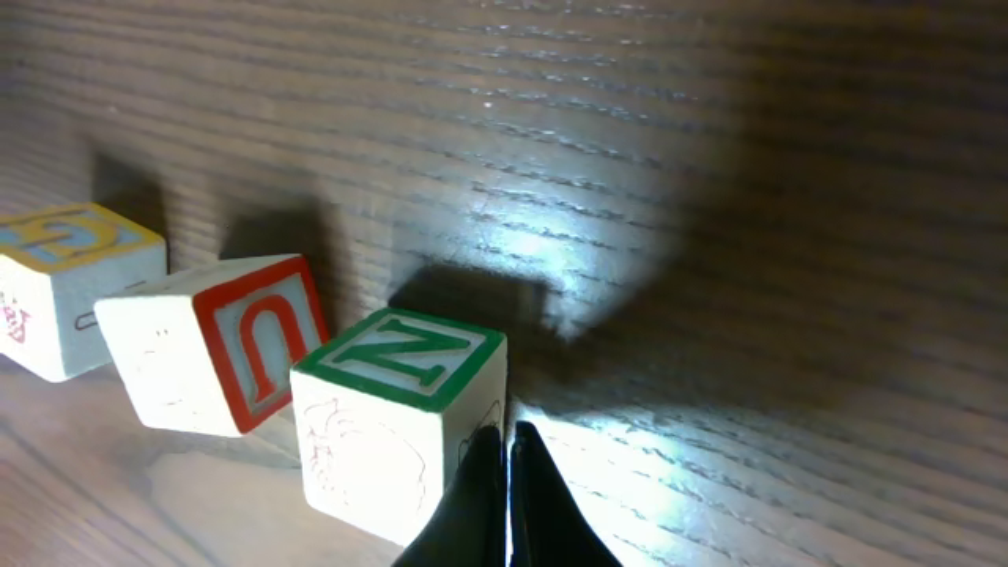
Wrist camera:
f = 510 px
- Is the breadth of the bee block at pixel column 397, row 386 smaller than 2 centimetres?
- No
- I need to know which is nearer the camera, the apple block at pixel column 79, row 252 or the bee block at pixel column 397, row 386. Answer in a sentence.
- Looking at the apple block at pixel column 79, row 252 and the bee block at pixel column 397, row 386, what sits nearer the lens is the bee block.
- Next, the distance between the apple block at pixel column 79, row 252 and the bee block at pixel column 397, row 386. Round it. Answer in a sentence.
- distance from the apple block at pixel column 79, row 252 to the bee block at pixel column 397, row 386 is roughly 9 centimetres
